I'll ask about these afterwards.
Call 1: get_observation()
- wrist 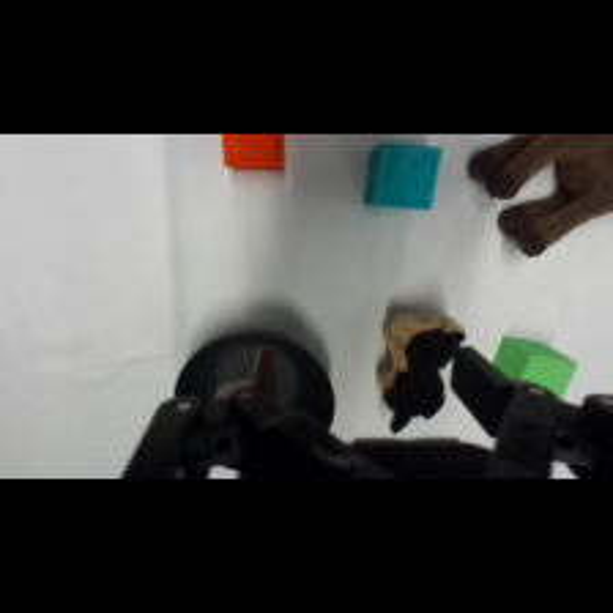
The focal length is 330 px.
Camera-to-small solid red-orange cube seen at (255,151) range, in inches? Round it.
12
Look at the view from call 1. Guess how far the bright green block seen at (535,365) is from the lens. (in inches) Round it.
15
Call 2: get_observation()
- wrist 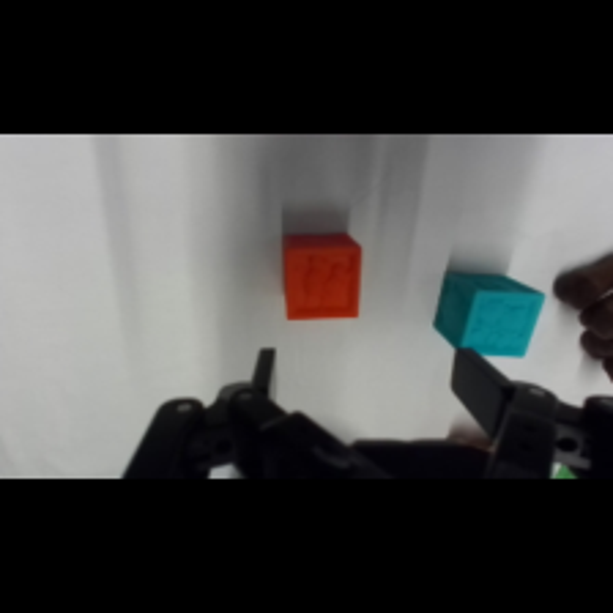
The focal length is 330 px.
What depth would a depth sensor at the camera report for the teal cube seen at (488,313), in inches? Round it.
10
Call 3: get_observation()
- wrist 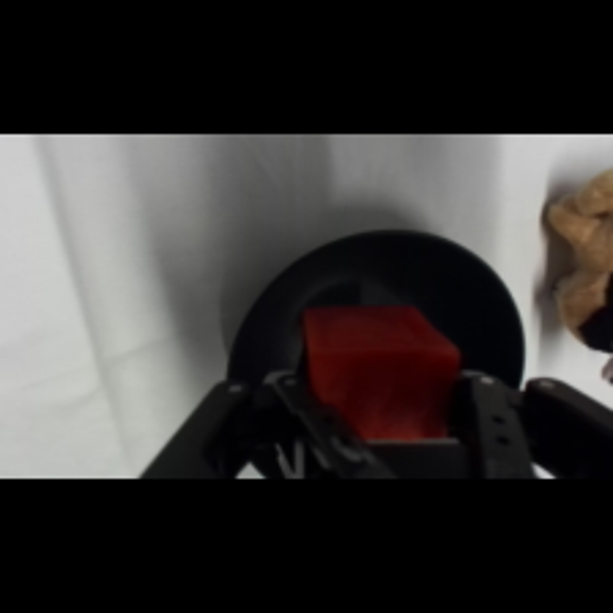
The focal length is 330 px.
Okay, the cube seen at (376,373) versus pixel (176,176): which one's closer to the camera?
cube seen at (376,373)
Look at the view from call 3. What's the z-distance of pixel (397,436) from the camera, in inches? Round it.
5
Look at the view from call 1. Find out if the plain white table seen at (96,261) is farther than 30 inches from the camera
Nope.
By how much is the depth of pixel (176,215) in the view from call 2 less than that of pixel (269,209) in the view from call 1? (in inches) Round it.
4
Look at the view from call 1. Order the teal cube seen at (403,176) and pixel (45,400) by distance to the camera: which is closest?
teal cube seen at (403,176)
